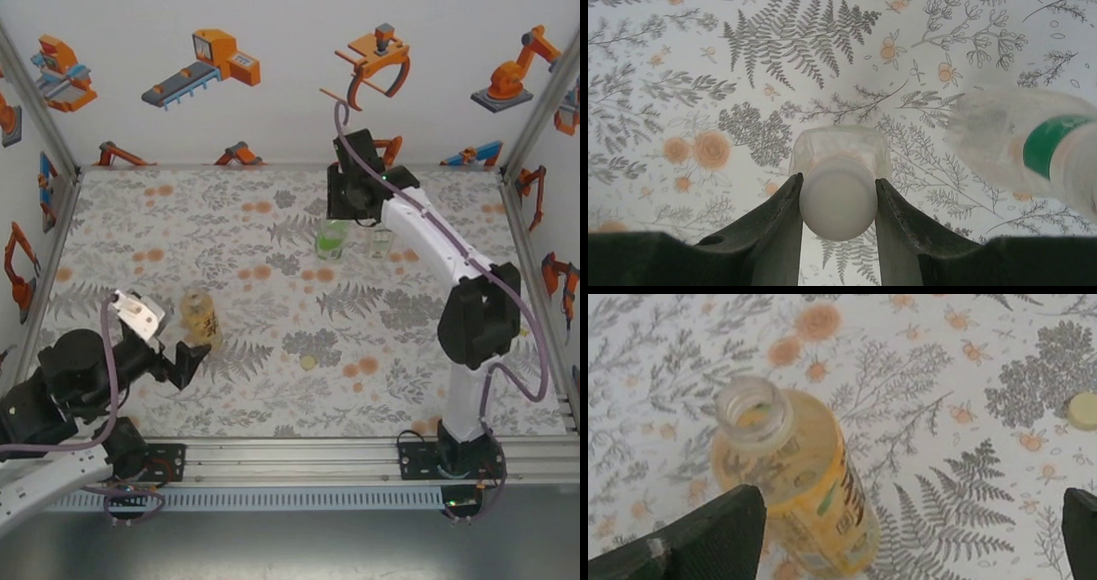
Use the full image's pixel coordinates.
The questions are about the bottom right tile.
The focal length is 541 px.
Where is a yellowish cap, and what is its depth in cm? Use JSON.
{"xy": [1089, 411], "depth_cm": 42.2}
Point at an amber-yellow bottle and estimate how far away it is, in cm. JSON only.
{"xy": [801, 491], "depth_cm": 23.8}
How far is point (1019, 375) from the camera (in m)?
0.45
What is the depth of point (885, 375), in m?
0.46
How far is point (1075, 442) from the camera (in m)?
0.42
